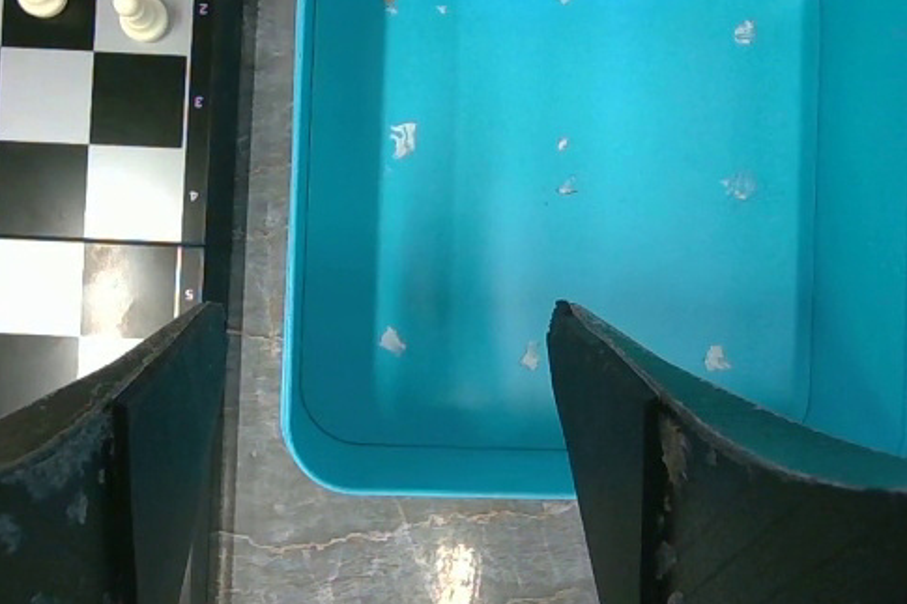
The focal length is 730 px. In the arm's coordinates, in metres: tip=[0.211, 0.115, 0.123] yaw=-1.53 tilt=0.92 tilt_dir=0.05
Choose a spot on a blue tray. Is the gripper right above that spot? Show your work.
Blue tray: pixel (874, 156)
Where the gripper would land: (388, 293)
Offset right in the picture ≈ 0.153 m
Offset up in the picture ≈ 0.044 m
Picture right, in the arm's axes = (cos(yaw), sin(yaw)) = (cos(-1.53), sin(-1.53)) = (0.041, -0.999)
Picture up, in the arm's axes = (-sin(yaw), cos(yaw)) = (0.999, 0.041)
Move = offset right × picture right + offset up × picture up = 0.153 × (0.041, -0.999) + 0.044 × (0.999, 0.041) = (0.050, -0.151) m
Target = tip + move = (0.211, 0.115) + (0.050, -0.151) = (0.261, -0.036) m
Distance to move = √(0.050² + (-0.151)²) = 0.159 m
Lined up (within 0.02 m)? 0.159 ≥ 0.02, so no
